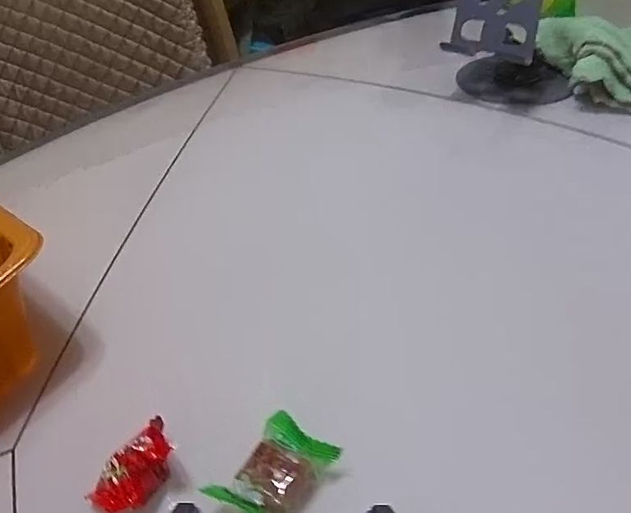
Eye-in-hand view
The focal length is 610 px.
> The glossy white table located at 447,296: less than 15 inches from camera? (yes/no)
yes
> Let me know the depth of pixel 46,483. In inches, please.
9.0
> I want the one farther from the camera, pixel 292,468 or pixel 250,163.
pixel 250,163
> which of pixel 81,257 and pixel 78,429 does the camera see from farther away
pixel 81,257
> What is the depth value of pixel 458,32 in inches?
15.3
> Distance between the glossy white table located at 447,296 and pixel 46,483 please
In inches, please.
7.6
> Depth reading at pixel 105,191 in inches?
16.1
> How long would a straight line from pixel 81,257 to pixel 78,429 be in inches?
5.3
